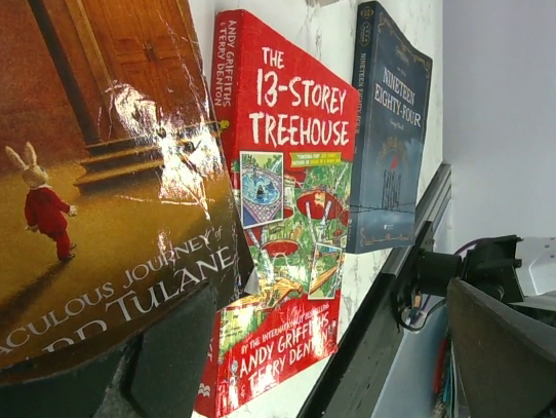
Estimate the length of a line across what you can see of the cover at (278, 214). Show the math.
Physical size: about 19.6 cm
Edges: (271, 387), (286, 40)
Size in pixels = sqrt((286 - 271)^2 + (387 - 40)^2) = 347 px
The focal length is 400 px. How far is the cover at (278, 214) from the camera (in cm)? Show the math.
Depth = focal length * physical size / size in pixels = 400 * 19.6 / 347 = 22.6 cm
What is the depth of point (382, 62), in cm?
34.9
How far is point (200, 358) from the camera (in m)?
0.13
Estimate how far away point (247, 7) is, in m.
0.21
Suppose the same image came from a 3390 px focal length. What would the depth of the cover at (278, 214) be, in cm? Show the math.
Depth = focal length * physical size / size in pixels = 3390 * 19.6 / 347 = 191.5 cm
